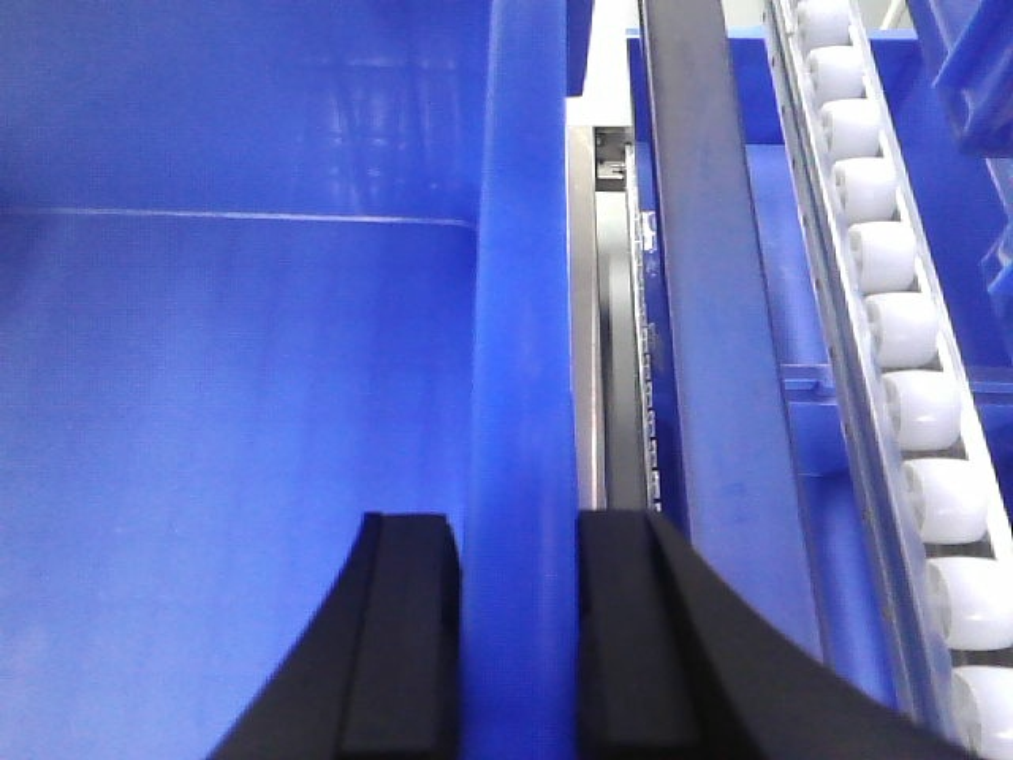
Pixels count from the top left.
For a two-finger grasp, how wide is the rollers at pixel x=887, y=326? Use cm.

2.5

